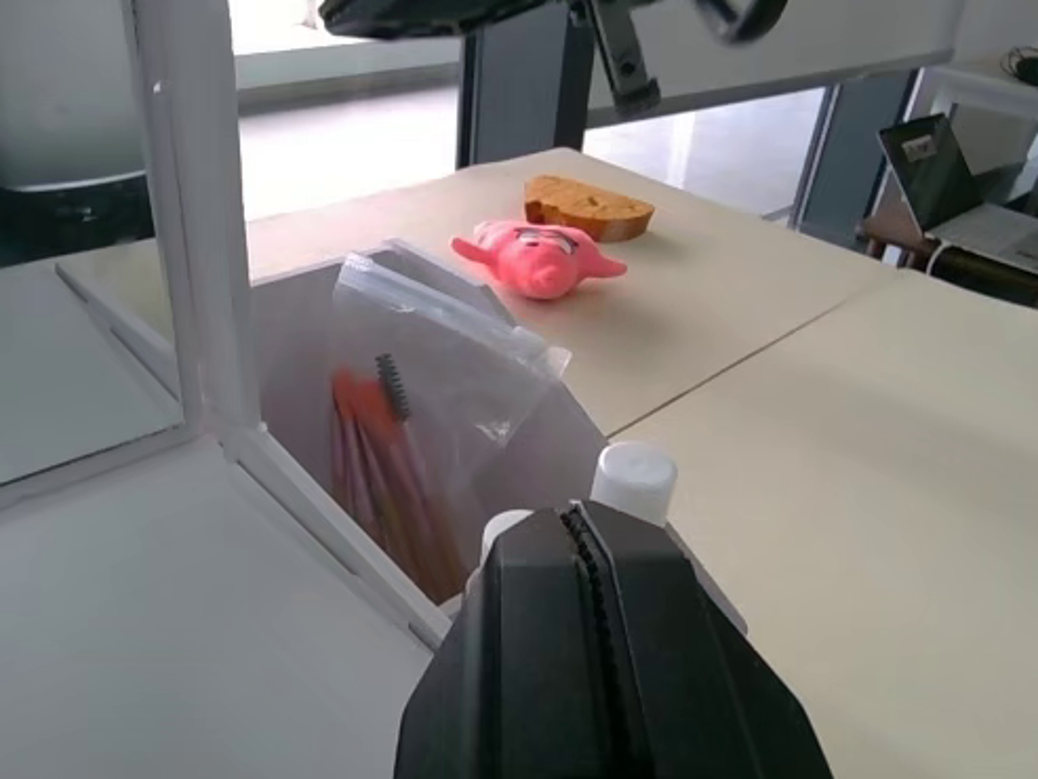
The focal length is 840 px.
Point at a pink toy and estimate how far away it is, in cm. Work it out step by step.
Position in the image: (542, 260)
Edges: (454, 251), (624, 271)
Span in the image = sqrt((624 - 454)^2 + (271 - 251)^2) = 171 px
True span: about 12.3 cm
Depth = focal length * true span / span in the image = 840 * 12.3 / 171 = 60.4 cm
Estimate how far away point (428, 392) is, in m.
0.313
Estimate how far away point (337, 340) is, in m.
0.310
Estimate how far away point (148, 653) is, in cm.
17.2
